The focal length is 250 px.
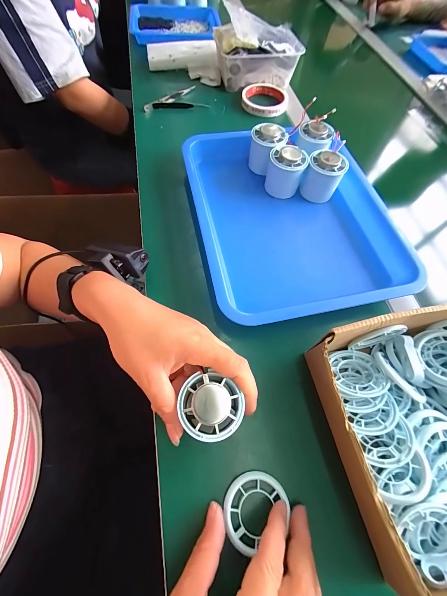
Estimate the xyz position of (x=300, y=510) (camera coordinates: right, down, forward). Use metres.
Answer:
(0.066, 0.183, 0.210)

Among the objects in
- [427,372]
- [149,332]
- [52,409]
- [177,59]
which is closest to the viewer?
[149,332]

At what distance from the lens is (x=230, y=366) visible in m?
0.203

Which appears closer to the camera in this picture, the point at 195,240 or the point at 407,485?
the point at 407,485

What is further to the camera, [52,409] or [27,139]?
[27,139]

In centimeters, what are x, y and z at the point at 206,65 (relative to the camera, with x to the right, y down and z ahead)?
(-3.5, -49.2, 51.9)

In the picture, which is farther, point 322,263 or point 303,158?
point 322,263

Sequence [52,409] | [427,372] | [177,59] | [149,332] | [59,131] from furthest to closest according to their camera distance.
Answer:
[59,131] → [177,59] → [52,409] → [427,372] → [149,332]

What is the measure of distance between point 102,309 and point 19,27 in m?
0.551

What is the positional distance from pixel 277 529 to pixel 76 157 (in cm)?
95.9

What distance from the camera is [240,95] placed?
1.623 feet

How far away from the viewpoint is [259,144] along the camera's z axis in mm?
363

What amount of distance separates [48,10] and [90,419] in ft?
2.253

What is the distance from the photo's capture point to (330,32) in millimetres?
921

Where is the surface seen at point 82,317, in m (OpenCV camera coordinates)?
(-0.146, 0.020, 0.254)

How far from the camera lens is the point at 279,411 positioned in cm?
26.2

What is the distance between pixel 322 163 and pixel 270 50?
301 mm

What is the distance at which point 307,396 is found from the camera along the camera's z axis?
0.885ft

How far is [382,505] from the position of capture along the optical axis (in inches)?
6.62

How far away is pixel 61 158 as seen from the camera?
758 mm

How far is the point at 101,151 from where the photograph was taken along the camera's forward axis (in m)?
0.712

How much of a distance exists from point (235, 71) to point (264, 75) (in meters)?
0.058

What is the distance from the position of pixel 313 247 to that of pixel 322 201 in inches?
3.08
